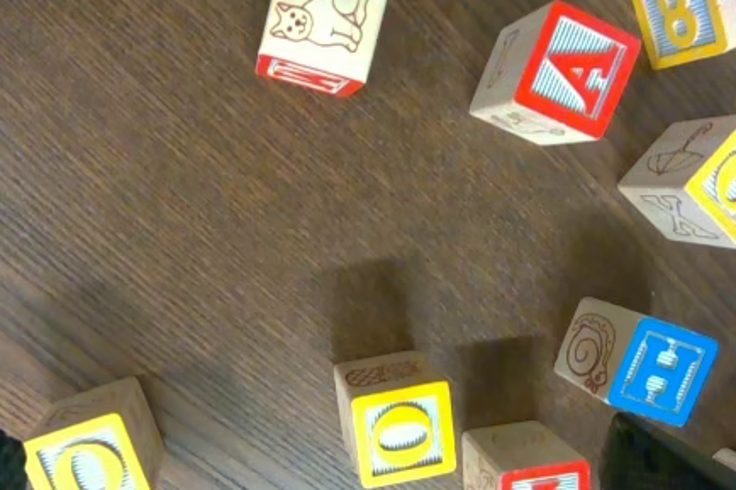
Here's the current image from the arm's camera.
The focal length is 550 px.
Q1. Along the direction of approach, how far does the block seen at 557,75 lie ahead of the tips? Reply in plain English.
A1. In the gripper's forward direction, the gap from the tips to the block seen at 557,75 measures 95 mm.

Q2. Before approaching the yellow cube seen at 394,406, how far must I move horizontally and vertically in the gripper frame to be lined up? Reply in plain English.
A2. In the gripper's frame, pointing the fingers straight at the yellow cube seen at 394,406 calls for a shift of 31 mm right and 38 mm down.

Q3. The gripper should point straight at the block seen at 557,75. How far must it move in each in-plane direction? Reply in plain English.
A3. Centering the claw on the block seen at 557,75 means moving it 76 mm right and 52 mm up.

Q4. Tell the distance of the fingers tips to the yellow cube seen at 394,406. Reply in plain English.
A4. From the end effector fingertips to the yellow cube seen at 394,406 it is 77 mm.

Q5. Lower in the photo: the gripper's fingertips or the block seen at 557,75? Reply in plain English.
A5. In the photo, the gripper's fingertips appear lower than the block seen at 557,75.

